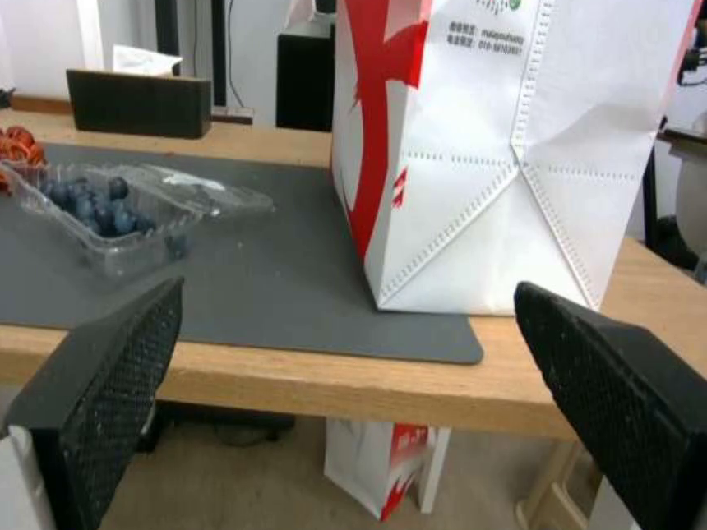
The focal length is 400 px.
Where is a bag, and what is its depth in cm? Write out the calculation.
Pixel: (374, 458)
Opposite edges: (325, 467), (418, 474)
Span in pixels = √((418 − 325)² + (474 − 467)²) = 93 px
Physical span ≈ 26.7 cm
Depth = focal length × physical span / span in pixels = 400 × 26.7 / 93 = 114.8 cm
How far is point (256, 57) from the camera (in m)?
2.780
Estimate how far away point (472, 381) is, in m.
0.274
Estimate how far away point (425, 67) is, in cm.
26.8
